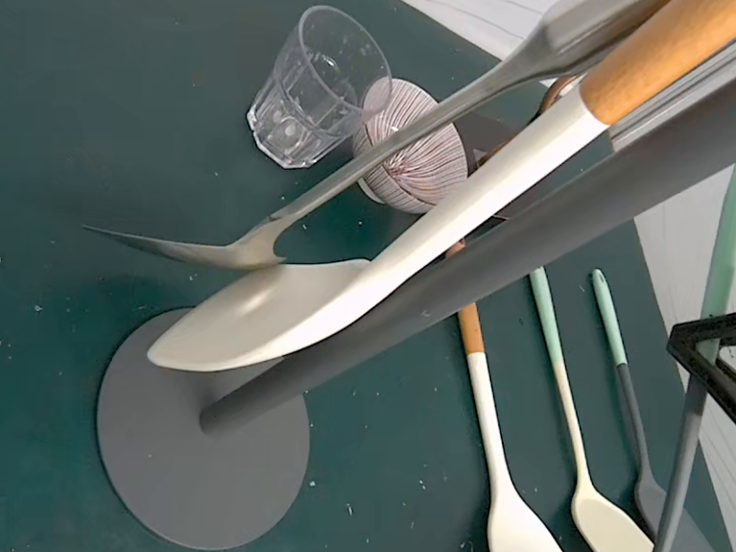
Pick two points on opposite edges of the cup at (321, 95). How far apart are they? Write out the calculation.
Physical size ≈ 7.3 cm
Edges: (274, 64), (363, 123)
Apparent size = √((363 - 274)² + (123 - 64)²) = 107 px
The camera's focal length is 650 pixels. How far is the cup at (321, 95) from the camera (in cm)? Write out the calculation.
Distance = focal length · physical size / apparent size = 650 · 7.3 / 107 = 44.3 cm
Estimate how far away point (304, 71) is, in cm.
43.7
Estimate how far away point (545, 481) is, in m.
0.572
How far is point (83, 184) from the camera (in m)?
0.396
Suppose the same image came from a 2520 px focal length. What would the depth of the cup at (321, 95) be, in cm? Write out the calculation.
Distance = focal length · physical size / apparent size = 2520 · 7.3 / 107 = 171.9 cm
